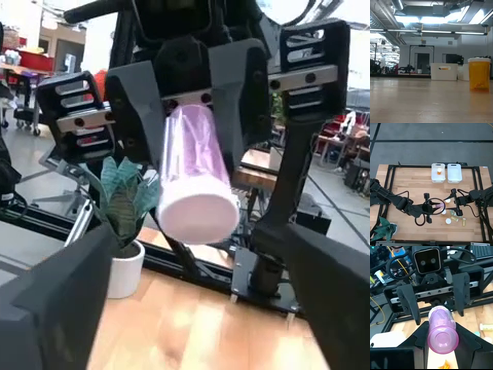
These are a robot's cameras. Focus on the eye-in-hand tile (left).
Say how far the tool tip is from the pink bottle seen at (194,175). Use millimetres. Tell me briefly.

The separation between the fingertips and the pink bottle seen at (194,175) measures 22mm.

